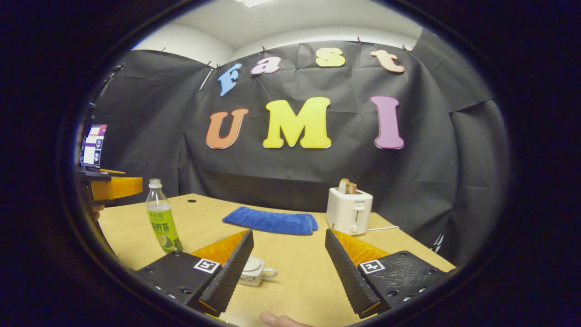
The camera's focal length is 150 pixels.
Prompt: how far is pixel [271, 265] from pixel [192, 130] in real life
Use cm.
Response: Just about 103.4 cm.

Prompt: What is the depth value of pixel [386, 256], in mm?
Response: That's 65 mm.

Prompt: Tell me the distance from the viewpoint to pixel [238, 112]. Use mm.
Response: 799 mm from the camera.

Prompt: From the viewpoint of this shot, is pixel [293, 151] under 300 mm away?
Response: No

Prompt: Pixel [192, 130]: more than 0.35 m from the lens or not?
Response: Yes

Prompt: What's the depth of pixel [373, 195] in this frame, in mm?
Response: It's roughly 591 mm from the lens.

